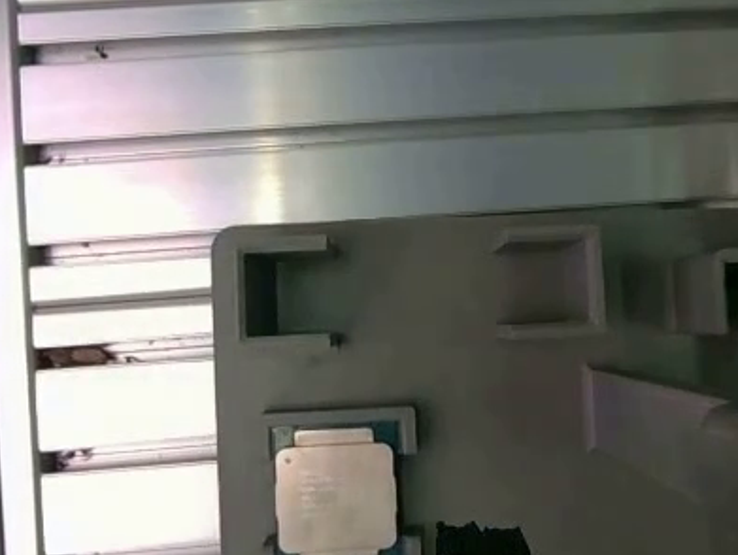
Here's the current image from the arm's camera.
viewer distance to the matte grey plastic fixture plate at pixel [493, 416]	11.2 inches
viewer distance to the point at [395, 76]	11.8 inches
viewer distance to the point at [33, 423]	11.7 inches
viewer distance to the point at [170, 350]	11.7 inches
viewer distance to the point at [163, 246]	11.8 inches
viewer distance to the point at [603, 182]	11.6 inches
